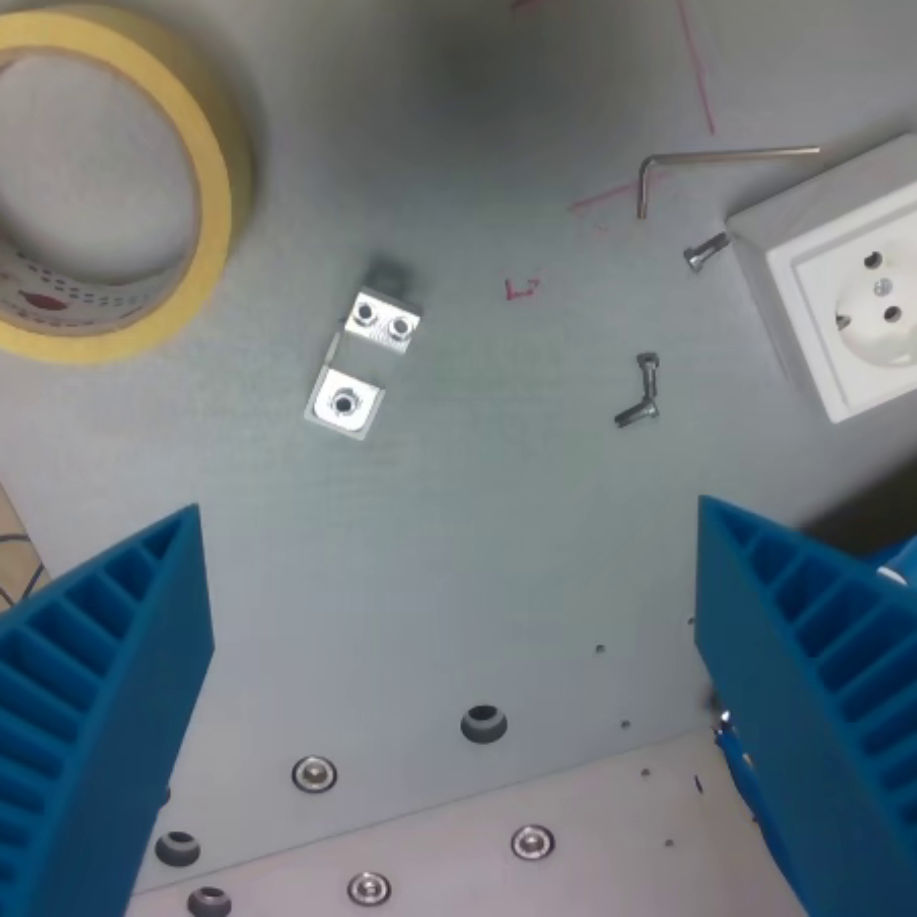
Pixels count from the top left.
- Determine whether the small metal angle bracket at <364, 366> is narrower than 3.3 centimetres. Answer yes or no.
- yes
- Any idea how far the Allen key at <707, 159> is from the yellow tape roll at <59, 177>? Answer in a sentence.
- I get 20.5 centimetres.
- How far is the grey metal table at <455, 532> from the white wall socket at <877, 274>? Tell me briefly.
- approx 16.7 centimetres
